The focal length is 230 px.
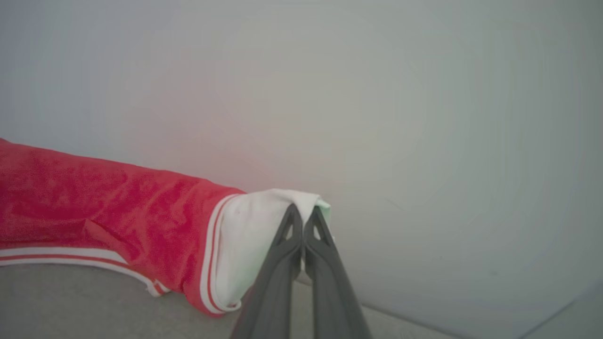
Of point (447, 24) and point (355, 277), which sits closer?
point (447, 24)

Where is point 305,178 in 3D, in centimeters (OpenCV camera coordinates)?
(0.5, 1.1, 26.3)

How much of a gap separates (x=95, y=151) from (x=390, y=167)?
0.40 meters

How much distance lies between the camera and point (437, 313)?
1.052 ft

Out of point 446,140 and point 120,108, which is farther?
point 120,108

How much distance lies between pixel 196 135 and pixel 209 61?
88 millimetres

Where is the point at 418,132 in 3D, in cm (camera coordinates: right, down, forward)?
(10.4, -3.2, 20.7)

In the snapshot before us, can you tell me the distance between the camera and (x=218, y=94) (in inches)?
9.31

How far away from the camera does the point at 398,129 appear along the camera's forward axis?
0.21m

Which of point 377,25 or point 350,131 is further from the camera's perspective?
point 350,131

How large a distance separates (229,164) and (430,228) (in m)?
0.24

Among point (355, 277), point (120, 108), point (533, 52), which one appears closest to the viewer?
point (533, 52)

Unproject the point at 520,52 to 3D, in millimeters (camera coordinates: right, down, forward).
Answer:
(156, -82, 160)

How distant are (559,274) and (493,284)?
0.216 ft

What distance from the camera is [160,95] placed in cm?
25.4

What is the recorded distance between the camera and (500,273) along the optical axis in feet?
0.85

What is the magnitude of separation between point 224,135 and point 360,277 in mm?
258

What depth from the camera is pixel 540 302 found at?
0.27m

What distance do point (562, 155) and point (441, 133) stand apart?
9.9 centimetres

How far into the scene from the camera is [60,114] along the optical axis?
0.31 meters

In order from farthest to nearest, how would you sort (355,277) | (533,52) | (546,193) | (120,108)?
1. (355,277)
2. (120,108)
3. (546,193)
4. (533,52)

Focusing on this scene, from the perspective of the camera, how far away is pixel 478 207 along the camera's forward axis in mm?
227

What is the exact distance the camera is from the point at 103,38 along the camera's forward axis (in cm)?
23.6
